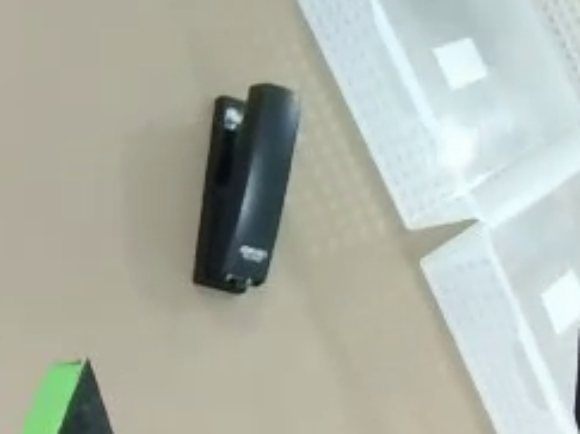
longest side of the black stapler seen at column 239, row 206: 11.8 centimetres
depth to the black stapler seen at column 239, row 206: 46.6 centimetres
